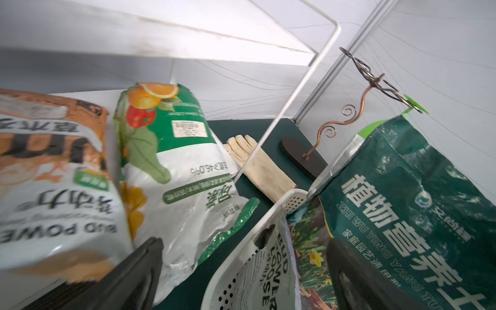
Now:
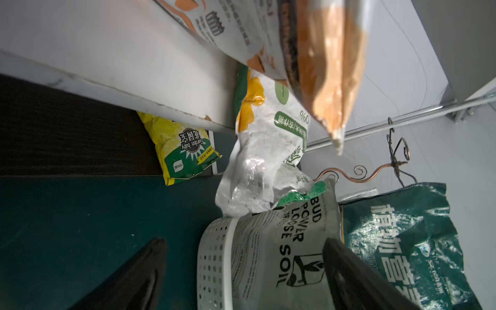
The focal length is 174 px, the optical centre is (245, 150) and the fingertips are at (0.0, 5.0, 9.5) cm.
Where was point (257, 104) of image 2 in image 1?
[143, 204]
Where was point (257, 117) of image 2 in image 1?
[147, 212]
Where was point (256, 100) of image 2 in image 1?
[139, 202]
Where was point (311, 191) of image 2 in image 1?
[236, 221]
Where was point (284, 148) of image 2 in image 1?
[182, 217]
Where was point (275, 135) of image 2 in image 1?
[170, 213]
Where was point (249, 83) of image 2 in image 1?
[128, 194]
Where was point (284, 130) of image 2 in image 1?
[178, 202]
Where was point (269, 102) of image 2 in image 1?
[151, 194]
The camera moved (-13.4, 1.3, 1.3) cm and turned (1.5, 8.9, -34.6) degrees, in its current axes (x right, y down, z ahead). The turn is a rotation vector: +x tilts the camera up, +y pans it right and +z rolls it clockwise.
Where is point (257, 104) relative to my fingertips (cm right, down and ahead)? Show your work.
Same point in image 1: (143, 204)
Lens distortion: small
Without the rotation = (143, 204) rotated by (-1.5, -8.9, 34.6) degrees = (87, 131)
Disparity in x = 87 − 257 = -170 px
Pixels from centre = 87 − 245 = -158 px
Depth = (focal length × move right − pixels from centre × move ahead) ÷ disparity = (174 × (-13.4) − (-158) × 1.3) ÷ (-170) = (-2331.6 − (-205.4)) ÷ (-170) = -2126.2 ÷ (-170) = 12.5 cm
Right of the camera ≈ 0.9 cm
Down from the camera ≈ -3.1 cm
Offset = (right, down, depth) − fingertips = (0.9, -3.1, 12.5) − (0.0, 5.0, 9.5) = (0.9, -8.1, 3.0) cm
Is that point where the fingertips would close? no
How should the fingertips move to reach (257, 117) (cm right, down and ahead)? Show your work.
Same point in image 1: (147, 212)
Lens distortion: small
Without the rotation = (147, 212) rotated by (-1.5, -8.9, 34.6) degrees = (86, 141)
Disparity in x = 86 − 257 = -171 px
Pixels from centre = 86 − 245 = -159 px
Depth = (focal length × move right − pixels from centre × move ahead) ÷ disparity = (174 × (-13.4) − (-159) × 1.3) ÷ (-171) = (-2331.6 − (-206.7)) ÷ (-171) = -2124.9 ÷ (-171) = 12.4 cm
Right of the camera ≈ 0.9 cm
Down from the camera ≈ -2.2 cm
Offset = (right, down, depth) − fingertips = (0.9, -2.2, 12.4) − (0.0, 5.0, 9.5) = (0.9, -7.2, 2.9) cm
Is that point where the fingertips would close? no
